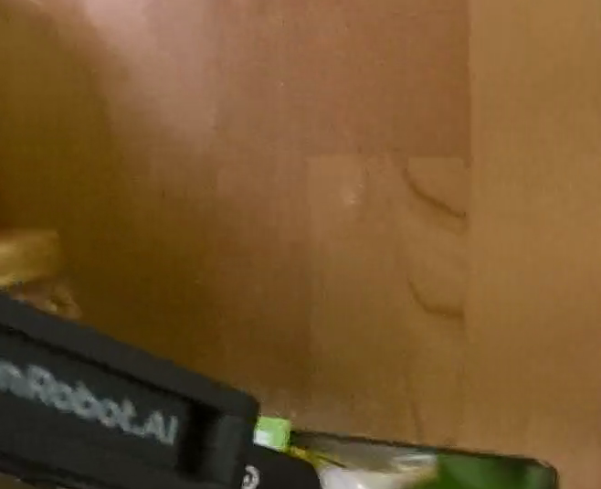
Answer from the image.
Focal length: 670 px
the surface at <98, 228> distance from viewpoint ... 16in.
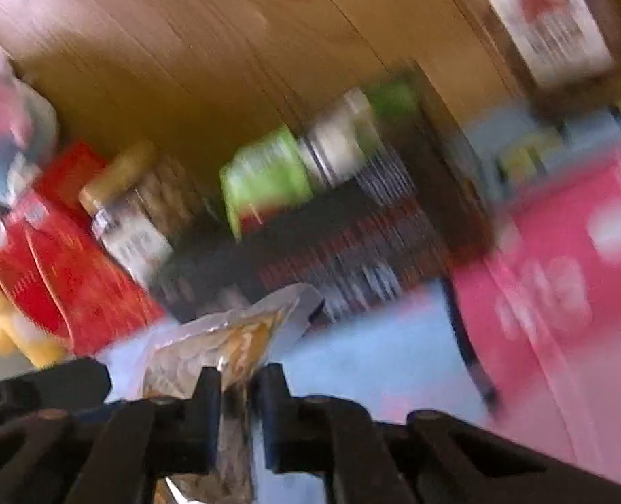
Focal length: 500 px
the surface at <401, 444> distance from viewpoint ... 3in.
